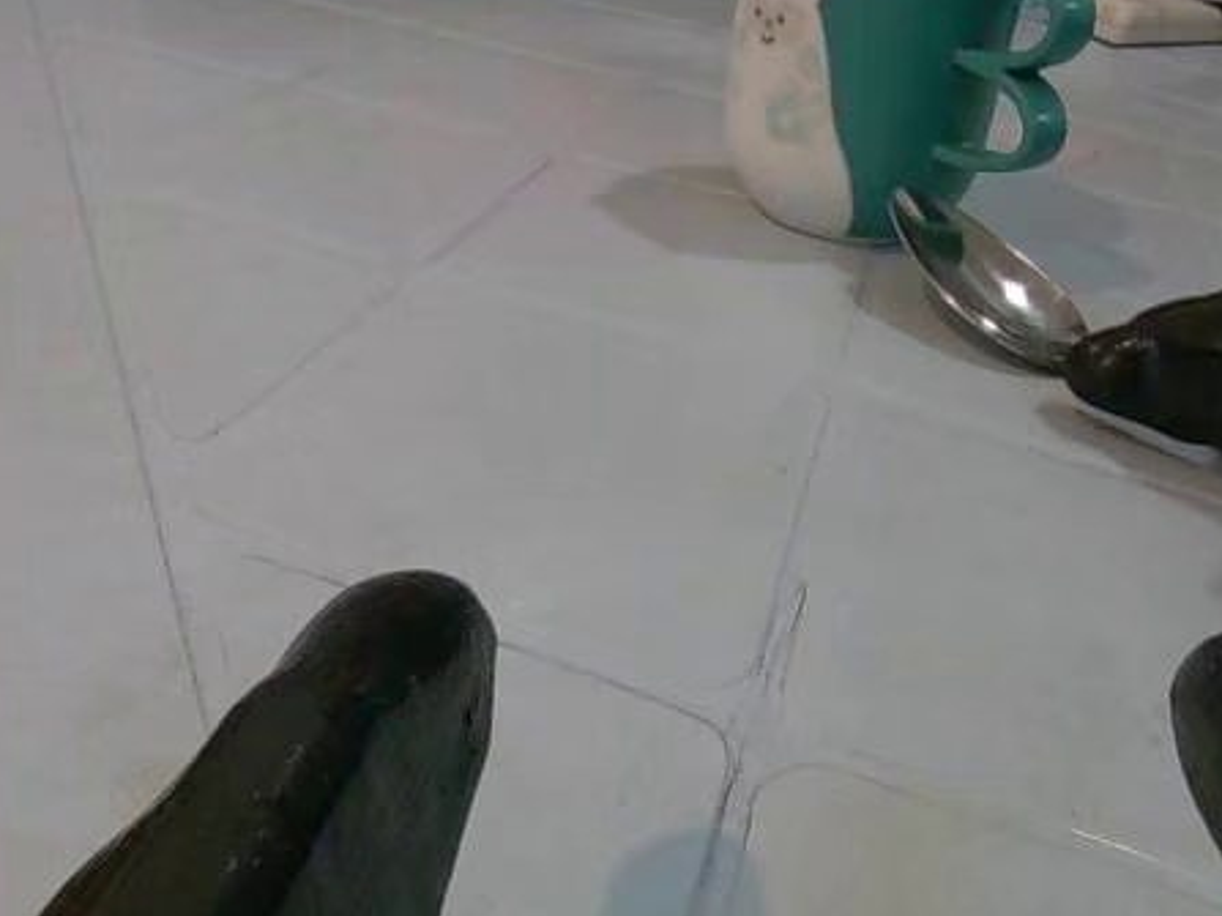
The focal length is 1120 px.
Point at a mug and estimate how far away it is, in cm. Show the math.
Location: (846, 69)
Opposite edges: (728, 87), (1051, 87)
Size in the image = 1051 - 728 = 323 px
True size ≈ 8.7 cm
Depth = focal length × true size / size in the image = 1120 × 8.7 / 323 = 30.2 cm
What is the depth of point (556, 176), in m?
0.325
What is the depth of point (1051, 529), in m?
0.217
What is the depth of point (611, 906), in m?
0.137
